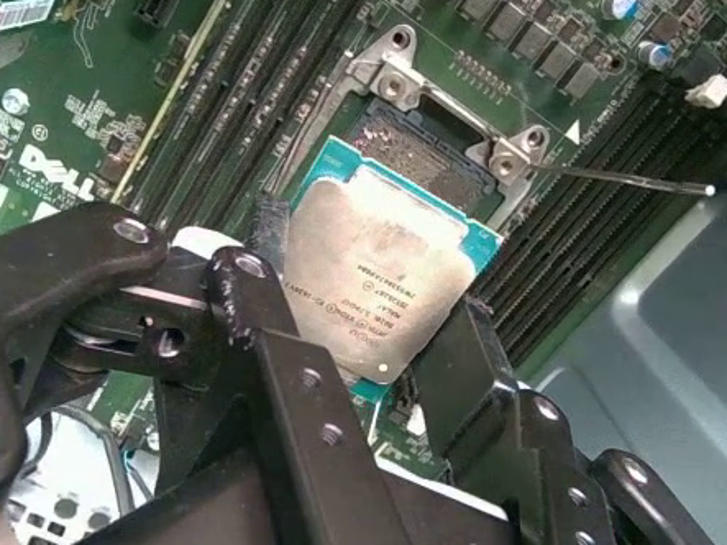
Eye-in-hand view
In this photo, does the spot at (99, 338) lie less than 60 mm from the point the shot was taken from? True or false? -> False.
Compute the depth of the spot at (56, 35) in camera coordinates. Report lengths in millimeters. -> 199 mm.
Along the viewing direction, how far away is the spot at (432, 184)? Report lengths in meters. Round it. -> 0.23 m.
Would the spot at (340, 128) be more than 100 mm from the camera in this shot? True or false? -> True.
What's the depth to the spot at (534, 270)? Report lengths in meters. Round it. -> 0.24 m.
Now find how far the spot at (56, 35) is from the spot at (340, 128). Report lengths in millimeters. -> 93 mm.
